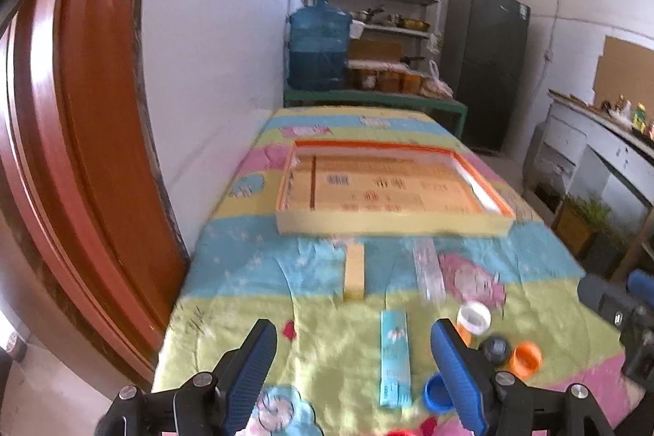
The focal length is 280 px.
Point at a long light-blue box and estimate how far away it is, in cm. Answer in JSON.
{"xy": [394, 362], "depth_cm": 19.2}
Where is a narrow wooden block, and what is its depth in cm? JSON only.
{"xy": [354, 271], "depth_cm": 25.1}
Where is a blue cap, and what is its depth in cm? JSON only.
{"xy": [437, 391], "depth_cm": 17.9}
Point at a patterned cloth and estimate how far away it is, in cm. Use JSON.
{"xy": [312, 354], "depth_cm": 20.1}
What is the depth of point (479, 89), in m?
1.785
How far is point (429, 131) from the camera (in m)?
0.683
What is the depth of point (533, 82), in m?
1.675
